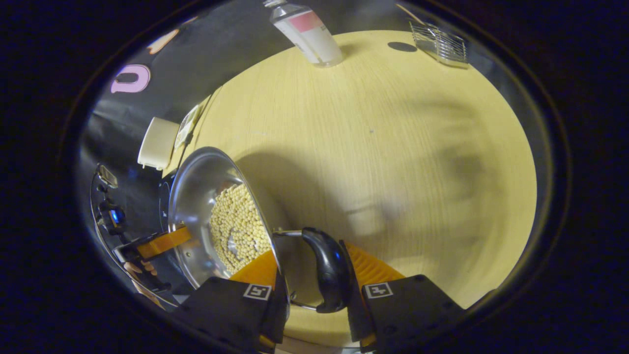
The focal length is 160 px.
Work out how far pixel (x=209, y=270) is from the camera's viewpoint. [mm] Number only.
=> 192
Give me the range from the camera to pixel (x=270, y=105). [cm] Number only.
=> 22.2
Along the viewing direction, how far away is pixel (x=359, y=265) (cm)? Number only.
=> 9.2
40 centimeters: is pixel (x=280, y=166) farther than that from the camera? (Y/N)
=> N
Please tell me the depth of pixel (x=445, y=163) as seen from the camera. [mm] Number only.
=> 113
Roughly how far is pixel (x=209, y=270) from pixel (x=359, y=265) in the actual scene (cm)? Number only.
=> 26.9
